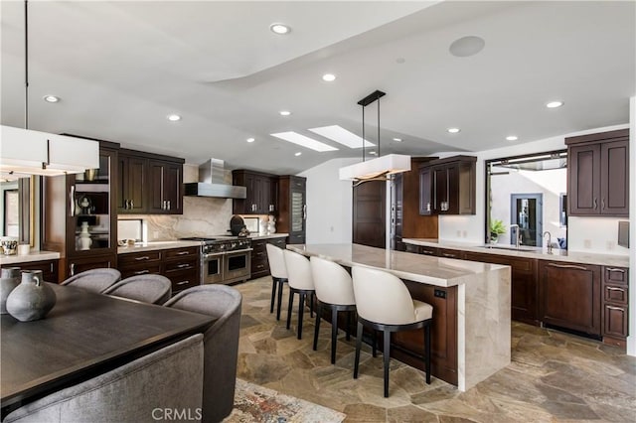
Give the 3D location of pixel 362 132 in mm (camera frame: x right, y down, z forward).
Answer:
(671, -1199, 5129)

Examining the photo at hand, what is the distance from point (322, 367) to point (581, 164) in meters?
3.65

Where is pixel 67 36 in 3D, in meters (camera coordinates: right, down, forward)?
(-1.76, -1.23, 2.37)

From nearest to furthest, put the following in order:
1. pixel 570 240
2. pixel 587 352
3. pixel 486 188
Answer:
1. pixel 587 352
2. pixel 570 240
3. pixel 486 188

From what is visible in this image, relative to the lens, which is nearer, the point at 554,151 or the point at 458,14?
the point at 458,14

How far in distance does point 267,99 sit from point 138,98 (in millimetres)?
1401

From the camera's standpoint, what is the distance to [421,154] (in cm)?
640

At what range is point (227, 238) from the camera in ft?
20.3

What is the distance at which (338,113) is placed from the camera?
4.21 meters

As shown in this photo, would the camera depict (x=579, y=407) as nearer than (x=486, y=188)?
Yes

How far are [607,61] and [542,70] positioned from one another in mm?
437

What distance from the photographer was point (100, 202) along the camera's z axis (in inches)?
170

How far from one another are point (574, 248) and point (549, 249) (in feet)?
0.89

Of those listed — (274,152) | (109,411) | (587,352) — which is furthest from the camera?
(274,152)

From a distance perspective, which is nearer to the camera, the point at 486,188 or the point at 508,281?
the point at 508,281

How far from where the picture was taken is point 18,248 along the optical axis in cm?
372

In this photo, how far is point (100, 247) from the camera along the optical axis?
426cm

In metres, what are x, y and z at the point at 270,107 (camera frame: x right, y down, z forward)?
(-0.57, -1.26, 4.09)

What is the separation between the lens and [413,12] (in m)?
2.02

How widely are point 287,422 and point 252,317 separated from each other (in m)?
2.32

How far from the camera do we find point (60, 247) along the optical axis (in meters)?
3.90

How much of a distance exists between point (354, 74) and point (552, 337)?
351cm

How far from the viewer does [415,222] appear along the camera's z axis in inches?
250
